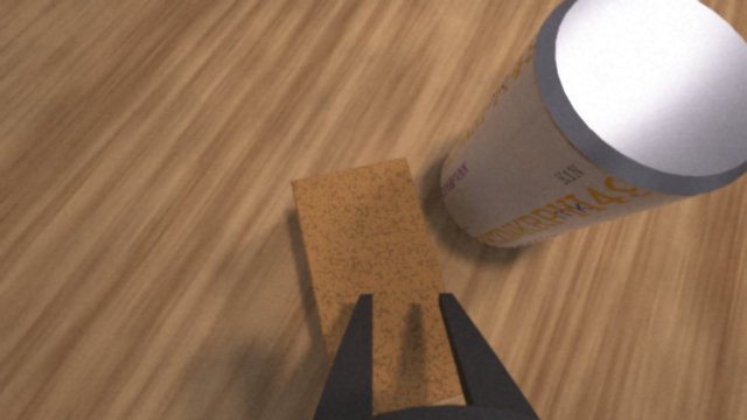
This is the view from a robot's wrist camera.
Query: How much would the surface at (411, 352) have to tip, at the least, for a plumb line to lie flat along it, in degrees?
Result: Around 90°
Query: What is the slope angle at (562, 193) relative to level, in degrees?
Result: Around 90°
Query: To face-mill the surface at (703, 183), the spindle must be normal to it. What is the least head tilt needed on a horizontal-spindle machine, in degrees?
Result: Around 45°
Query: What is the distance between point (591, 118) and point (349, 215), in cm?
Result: Around 9.4 centimeters
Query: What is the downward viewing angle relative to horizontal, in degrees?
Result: Around 74°
